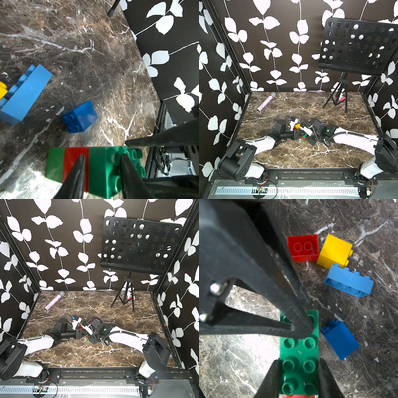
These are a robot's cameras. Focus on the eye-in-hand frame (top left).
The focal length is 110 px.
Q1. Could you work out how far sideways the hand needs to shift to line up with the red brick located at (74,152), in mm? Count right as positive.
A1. -26

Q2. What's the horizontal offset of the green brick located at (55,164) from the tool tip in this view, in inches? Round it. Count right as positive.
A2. -2

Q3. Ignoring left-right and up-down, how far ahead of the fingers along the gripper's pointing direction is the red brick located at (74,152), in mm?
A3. 15

